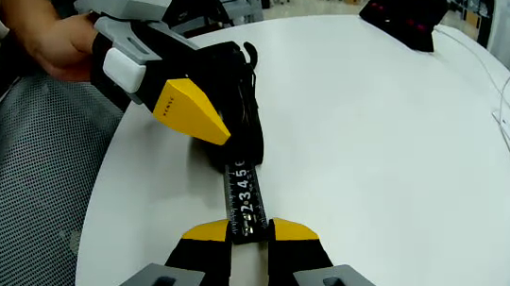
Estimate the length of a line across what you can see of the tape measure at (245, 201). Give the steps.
Actual size ≈ 2.3 cm
Edges: (226, 205), (261, 199)
Apparent size = sqrt((261 - 226)^2 + (205 - 199)^2) = 36 px
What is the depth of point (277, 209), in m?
0.134
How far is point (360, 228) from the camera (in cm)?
11.0
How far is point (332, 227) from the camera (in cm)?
11.6
